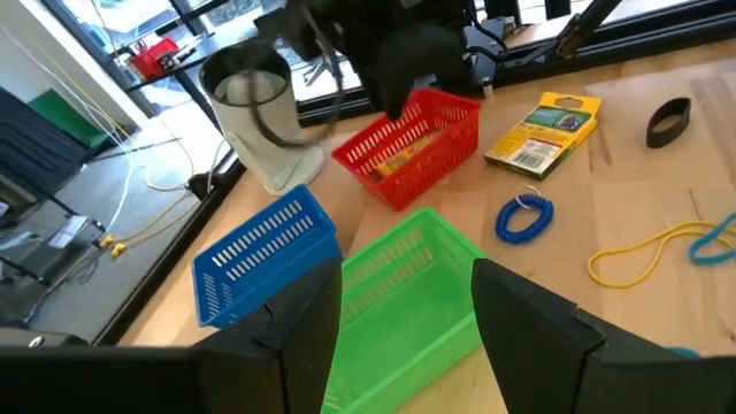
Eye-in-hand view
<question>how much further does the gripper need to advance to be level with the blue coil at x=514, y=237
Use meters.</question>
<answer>0.203 m.</answer>
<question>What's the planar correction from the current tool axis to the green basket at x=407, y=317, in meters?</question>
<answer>Right by 0.020 m, then down by 0.139 m.</answer>
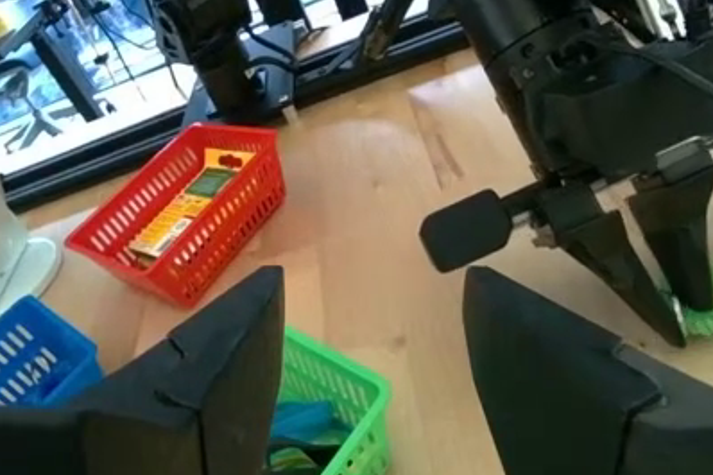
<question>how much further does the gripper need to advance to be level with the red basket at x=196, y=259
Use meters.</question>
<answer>0.278 m.</answer>
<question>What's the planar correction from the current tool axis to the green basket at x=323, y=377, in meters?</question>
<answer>Left by 0.008 m, then down by 0.127 m.</answer>
